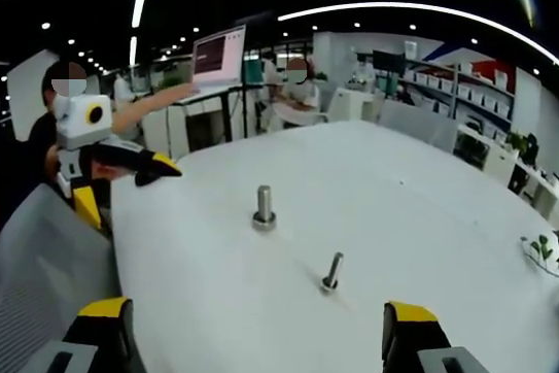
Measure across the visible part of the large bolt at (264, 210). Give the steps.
Physical size ~ 6.9 cm
Edge pixels: (264, 185), (264, 231)
Size in pixels = 231 - 185 = 46 px
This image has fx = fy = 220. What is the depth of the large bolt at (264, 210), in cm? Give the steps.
Distance from the camera = focal length * physical size / size in pixels = 220 * 6.9 / 46 = 33.0 cm
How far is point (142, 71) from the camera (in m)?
3.826
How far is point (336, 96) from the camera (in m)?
2.549
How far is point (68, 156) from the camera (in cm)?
20.7
